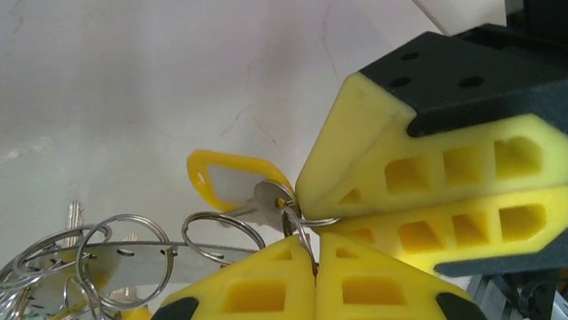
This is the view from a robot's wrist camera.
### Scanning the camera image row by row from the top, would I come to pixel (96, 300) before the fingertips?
no

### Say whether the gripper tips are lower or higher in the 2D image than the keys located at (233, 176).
lower

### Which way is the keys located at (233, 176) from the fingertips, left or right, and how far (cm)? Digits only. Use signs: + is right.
-2.5

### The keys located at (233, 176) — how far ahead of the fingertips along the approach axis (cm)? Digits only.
2.5

